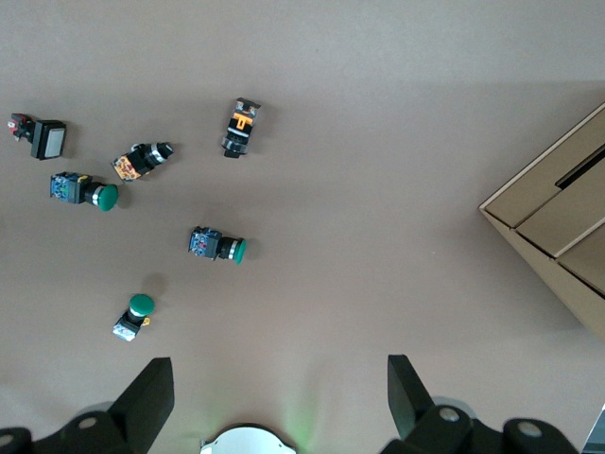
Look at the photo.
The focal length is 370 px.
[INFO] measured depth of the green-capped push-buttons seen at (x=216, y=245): 530 mm
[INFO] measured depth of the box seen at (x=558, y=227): 398 mm
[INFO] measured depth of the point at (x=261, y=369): 651 mm
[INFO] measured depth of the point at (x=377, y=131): 494 mm
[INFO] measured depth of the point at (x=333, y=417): 696 mm
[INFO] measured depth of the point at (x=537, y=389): 669 mm
